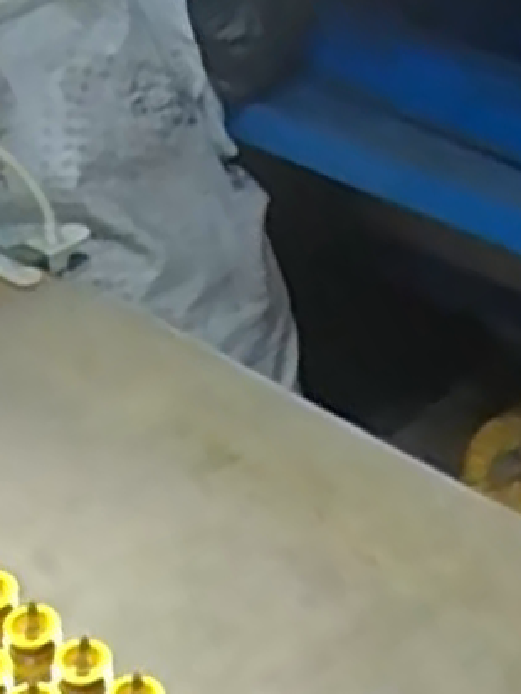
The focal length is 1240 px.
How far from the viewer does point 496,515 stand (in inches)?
30.72

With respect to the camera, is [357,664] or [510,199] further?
[510,199]

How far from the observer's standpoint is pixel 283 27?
136.8 cm

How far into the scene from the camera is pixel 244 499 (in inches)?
29.74

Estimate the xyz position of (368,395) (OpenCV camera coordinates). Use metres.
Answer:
(0.174, 0.077, 1.995)

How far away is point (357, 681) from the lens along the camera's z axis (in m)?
0.646

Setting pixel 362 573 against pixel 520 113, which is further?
pixel 520 113

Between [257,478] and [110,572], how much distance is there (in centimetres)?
12.1

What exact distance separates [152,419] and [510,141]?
717 mm

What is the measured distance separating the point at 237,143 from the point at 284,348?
0.246 metres

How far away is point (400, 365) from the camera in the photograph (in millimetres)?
1968

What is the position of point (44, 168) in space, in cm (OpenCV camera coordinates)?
(-20.8, -17.2, 119.4)

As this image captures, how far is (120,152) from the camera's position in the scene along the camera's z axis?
123.8 cm

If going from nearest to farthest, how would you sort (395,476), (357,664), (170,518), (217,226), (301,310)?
(357,664) → (170,518) → (395,476) → (217,226) → (301,310)

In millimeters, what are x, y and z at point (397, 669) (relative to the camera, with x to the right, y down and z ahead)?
(71, 166, 655)

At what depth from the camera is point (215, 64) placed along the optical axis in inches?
53.96

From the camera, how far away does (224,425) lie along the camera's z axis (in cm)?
80.9

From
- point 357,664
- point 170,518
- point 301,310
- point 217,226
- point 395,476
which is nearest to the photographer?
point 357,664

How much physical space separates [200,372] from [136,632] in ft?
0.785

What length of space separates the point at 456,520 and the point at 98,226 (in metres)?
0.600

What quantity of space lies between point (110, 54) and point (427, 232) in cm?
69.9

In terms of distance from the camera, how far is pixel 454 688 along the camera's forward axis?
0.649m

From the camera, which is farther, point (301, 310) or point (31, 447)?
point (301, 310)
